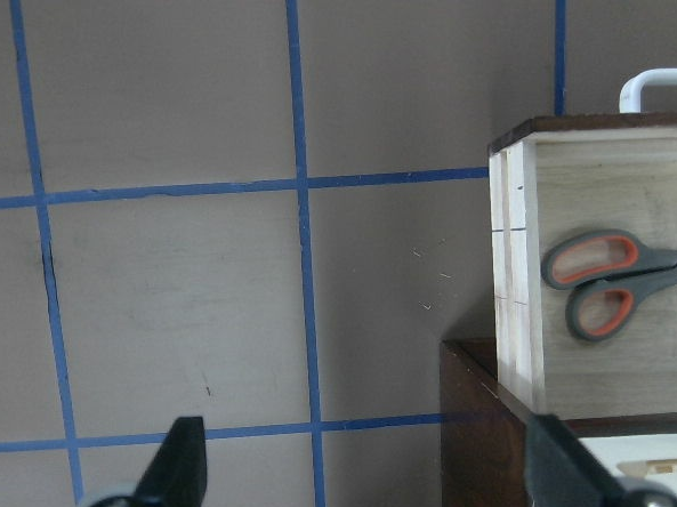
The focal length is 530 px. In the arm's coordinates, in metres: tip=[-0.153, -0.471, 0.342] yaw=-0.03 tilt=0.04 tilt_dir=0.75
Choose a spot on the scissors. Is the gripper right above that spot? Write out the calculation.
Scissors: at (598, 287)
Where the gripper would land: (325, 306)
Offset right in the picture ≈ 0.203 m
Offset up in the picture ≈ 0.026 m
Picture right, in the arm's axes = (cos(yaw), sin(yaw)) = (cos(-0.03), sin(-0.03)) = (1.000, -0.030)
Picture up, in the arm's axes = (-sin(yaw), cos(yaw)) = (0.030, 1.000)
Move = offset right · picture right + offset up · picture up = 0.203 · (1.000, -0.030) + 0.026 · (0.030, 1.000) = (0.204, 0.020) m
New position = tip + move = (-0.153, -0.471) + (0.204, 0.020) = (0.051, -0.451) m
Length of the move = √(0.204² + 0.020²) = 0.205 m
Lined up (within 0.02 m)? 0.205 ≥ 0.02, so no
